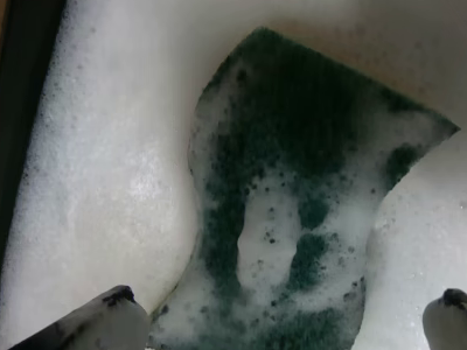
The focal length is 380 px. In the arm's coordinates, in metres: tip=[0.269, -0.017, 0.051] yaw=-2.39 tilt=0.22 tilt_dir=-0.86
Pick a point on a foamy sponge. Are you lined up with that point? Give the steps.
Foamy sponge: at (284, 232)
Going straight down, the gripper lands at: (282, 265)
Offset right in the image: about 0.000 m
Offset up in the image: about 0.011 m
Image right, in the arm's axes = (cos(yaw), sin(yaw)) = (cos(-2.39), sin(-2.39)) = (-0.731, -0.683)
Image up, in the arm's axes = (-sin(yaw), cos(yaw)) = (0.683, -0.731)
Move = offset right * image right + offset up * image up = 0.000 * (-0.731, -0.683) + 0.011 * (0.683, -0.731) = (0.008, -0.008) m
Goal = tip + move = (0.269, -0.017) + (0.008, -0.008) = (0.277, -0.025) m
Length of the move = sqrt(0.008^2 + (-0.008)^2) = 0.011 m
Lined up (within 0.02 m)? 0.011 < 0.02, so yes
